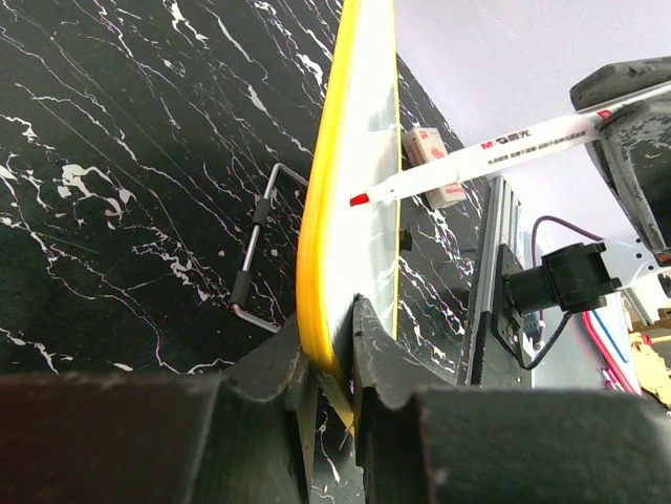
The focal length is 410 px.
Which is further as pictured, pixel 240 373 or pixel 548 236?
pixel 548 236

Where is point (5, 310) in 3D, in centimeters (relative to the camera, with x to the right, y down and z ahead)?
(-16.2, 2.7, 19.8)

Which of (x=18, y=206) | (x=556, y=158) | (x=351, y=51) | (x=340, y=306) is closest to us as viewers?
(x=340, y=306)

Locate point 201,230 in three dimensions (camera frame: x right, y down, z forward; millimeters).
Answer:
(-97, -18, 292)

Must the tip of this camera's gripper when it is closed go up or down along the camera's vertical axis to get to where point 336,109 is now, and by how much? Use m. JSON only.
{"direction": "up", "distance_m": 0.061}

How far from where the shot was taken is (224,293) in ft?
0.94

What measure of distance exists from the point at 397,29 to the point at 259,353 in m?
0.75

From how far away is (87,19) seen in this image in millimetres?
287

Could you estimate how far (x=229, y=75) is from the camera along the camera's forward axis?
0.37 metres

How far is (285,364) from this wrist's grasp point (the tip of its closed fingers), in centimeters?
6.2

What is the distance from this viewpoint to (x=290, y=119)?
0.41m

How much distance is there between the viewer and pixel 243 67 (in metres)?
0.39

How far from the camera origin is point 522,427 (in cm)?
3.2

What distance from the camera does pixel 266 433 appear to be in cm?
5.4

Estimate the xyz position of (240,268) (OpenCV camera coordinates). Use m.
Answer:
(-0.072, 0.009, 0.304)

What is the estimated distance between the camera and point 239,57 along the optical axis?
15.33 inches

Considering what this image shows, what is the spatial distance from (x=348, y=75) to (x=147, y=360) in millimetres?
195

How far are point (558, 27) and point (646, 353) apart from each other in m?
2.76

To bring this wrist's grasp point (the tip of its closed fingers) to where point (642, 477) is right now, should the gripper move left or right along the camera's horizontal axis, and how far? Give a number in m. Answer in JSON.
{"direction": "right", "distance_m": 0.025}

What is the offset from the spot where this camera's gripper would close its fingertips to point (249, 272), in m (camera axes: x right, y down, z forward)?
(-0.064, -0.007, 0.157)

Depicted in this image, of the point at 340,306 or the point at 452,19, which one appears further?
the point at 452,19

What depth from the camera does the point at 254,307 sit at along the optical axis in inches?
11.80

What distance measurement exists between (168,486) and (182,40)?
1.279ft

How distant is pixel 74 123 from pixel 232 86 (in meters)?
0.15

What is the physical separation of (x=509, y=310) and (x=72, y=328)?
545mm

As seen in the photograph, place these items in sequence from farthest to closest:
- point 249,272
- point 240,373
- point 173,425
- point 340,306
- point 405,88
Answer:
point 405,88 > point 249,272 > point 340,306 > point 240,373 > point 173,425

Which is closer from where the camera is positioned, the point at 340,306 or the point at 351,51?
the point at 340,306
